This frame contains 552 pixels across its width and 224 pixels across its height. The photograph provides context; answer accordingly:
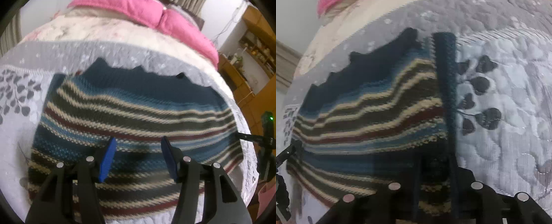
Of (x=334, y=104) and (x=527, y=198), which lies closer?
(x=527, y=198)

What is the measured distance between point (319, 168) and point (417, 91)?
231mm

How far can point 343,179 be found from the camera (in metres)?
0.186

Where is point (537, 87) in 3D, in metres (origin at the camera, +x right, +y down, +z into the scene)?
(0.117, -0.025, 0.109)

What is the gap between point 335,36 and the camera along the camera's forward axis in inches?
17.54

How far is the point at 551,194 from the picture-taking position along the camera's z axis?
0.247 feet

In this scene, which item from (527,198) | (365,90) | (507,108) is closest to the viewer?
(527,198)

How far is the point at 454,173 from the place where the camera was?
0.085m

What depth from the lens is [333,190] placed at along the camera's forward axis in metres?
0.191

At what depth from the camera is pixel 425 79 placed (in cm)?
14.8

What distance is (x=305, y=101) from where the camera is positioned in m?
0.383

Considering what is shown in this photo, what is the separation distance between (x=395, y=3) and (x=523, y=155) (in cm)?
43.1

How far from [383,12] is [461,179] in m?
0.408

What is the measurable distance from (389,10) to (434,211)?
40.9 centimetres

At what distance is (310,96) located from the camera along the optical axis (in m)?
0.361

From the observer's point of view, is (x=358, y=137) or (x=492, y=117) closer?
(x=492, y=117)

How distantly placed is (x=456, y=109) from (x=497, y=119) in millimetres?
43

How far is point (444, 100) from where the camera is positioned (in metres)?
0.144

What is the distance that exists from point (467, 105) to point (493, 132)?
0.038m

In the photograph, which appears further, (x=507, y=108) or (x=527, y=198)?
(x=507, y=108)

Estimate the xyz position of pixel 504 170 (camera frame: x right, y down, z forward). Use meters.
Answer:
(0.077, 0.051, 0.108)

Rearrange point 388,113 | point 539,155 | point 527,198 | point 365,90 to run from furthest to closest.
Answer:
1. point 365,90
2. point 388,113
3. point 539,155
4. point 527,198

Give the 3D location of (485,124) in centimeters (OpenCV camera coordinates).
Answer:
(6.6, 1.1, 12.9)
